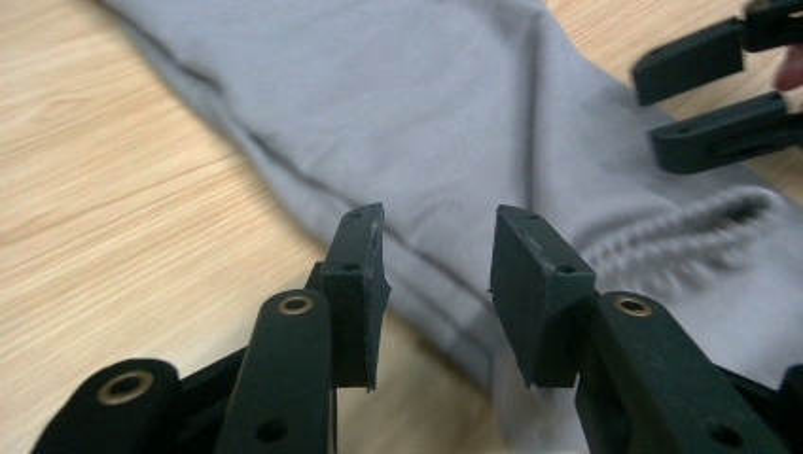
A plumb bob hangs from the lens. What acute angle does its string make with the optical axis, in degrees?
34
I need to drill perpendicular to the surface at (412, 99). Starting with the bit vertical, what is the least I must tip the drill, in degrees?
0
